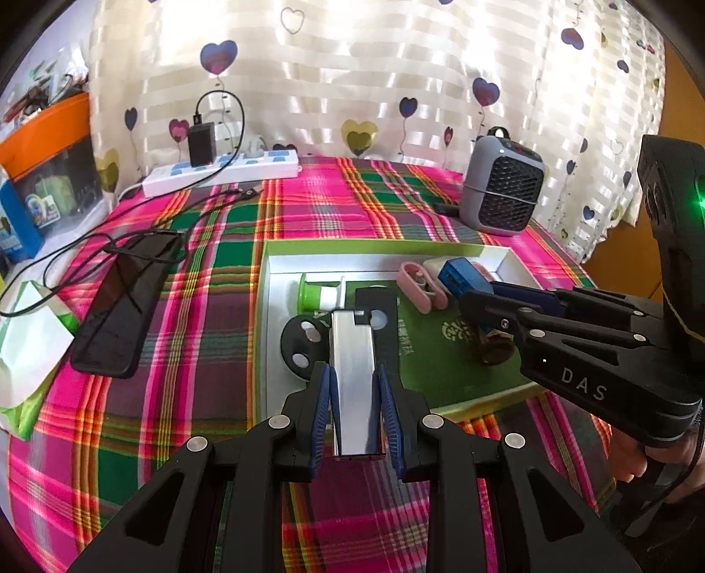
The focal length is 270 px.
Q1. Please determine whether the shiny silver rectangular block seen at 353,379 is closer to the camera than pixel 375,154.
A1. yes

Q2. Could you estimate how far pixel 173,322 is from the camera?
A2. About 18 cm.

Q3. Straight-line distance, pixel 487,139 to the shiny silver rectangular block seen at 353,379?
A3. It comes to 31 cm.

